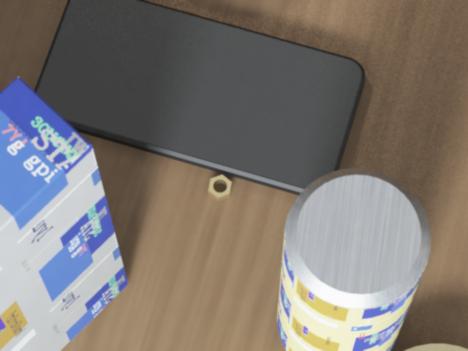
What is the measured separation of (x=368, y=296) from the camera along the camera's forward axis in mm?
571

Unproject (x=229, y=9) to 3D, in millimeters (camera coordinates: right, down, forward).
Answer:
(-2, -78, 753)

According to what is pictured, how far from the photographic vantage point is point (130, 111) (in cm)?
72.8

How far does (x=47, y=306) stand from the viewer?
63.4 cm

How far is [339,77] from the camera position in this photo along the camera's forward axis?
0.733m

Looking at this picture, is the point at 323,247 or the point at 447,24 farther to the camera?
the point at 447,24

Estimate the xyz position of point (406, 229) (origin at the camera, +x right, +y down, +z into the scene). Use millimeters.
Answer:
(62, 20, 579)

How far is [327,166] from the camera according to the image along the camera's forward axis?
71.9 centimetres

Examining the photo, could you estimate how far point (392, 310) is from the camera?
59.1 cm

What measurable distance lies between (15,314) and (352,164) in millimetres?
190

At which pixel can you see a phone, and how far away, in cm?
(202,91), 73.1 cm

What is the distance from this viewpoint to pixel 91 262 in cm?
63.9

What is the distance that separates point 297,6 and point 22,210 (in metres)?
0.260

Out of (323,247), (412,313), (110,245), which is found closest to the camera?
(323,247)

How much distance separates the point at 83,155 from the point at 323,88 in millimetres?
215

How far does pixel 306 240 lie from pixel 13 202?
11.0cm

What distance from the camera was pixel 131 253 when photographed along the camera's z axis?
2.347ft

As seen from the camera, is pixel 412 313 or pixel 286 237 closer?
pixel 286 237
